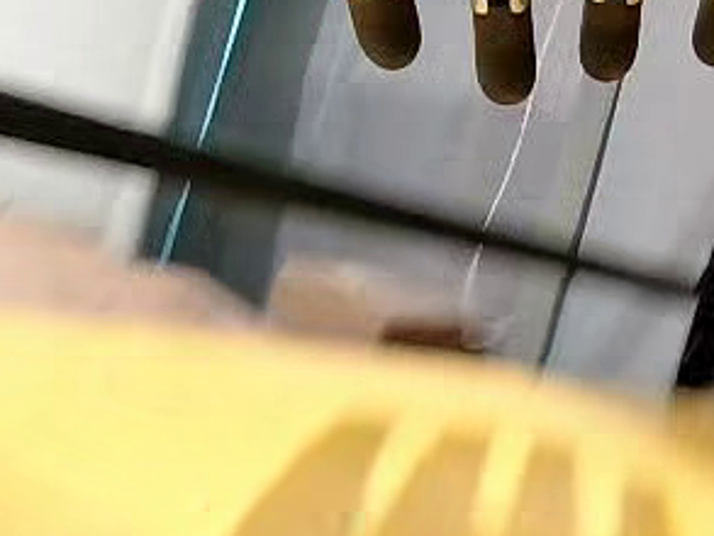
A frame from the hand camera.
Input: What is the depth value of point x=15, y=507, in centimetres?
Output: 13.6 centimetres from the camera.
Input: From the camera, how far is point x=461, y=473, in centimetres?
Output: 17.1 centimetres.
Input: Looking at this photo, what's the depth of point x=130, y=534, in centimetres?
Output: It's about 13.7 centimetres away.
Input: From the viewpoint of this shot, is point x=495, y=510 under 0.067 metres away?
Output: No.
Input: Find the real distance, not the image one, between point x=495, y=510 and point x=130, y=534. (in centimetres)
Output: Estimated: 7.1 centimetres.
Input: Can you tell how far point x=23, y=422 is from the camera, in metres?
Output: The depth is 0.157 metres.
